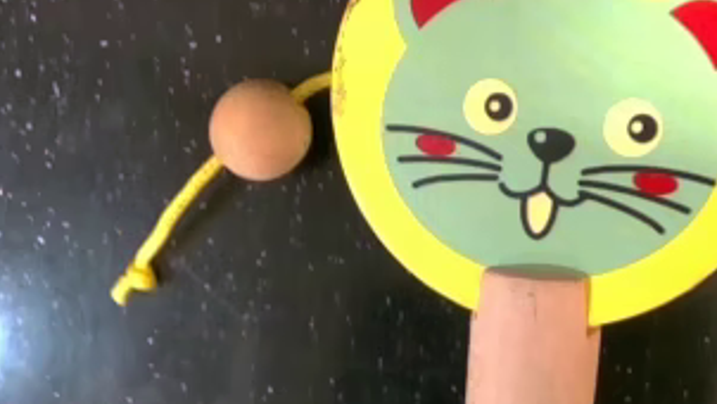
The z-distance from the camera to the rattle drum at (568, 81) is 8.0 cm.
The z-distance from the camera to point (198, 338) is 10.6 cm.
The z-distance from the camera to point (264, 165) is 9.7 cm.
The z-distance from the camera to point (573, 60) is 8.0 cm.
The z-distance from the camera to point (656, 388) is 9.3 cm.
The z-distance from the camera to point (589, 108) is 8.0 cm.
